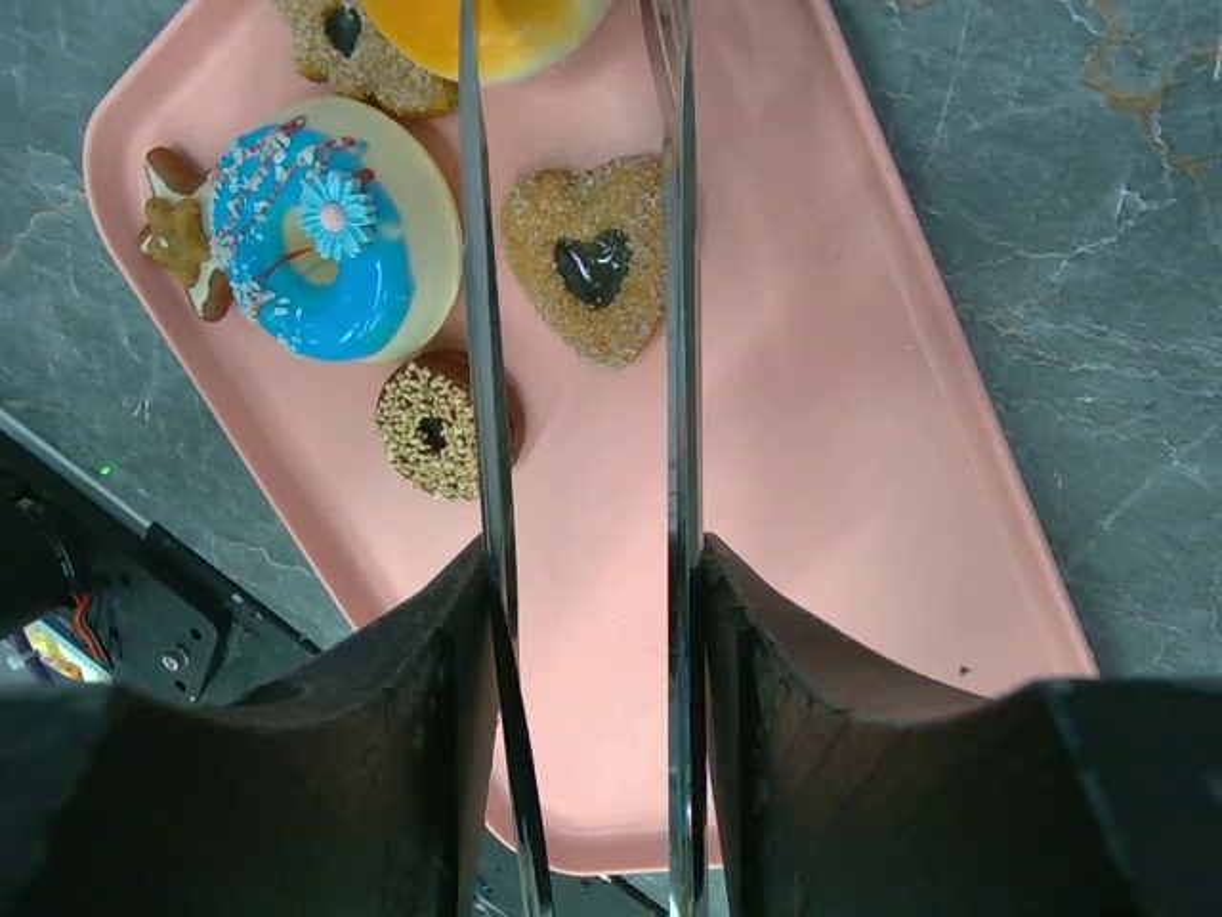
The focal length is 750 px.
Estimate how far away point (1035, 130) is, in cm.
15.3
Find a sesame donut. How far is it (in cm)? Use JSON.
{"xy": [426, 411], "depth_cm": 21.4}
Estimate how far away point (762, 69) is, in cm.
16.4
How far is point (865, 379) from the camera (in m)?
0.183
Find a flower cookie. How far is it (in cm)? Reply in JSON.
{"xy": [172, 239], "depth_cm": 22.2}
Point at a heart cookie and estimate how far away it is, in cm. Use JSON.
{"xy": [583, 234], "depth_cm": 18.3}
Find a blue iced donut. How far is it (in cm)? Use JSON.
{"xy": [333, 220], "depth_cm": 17.7}
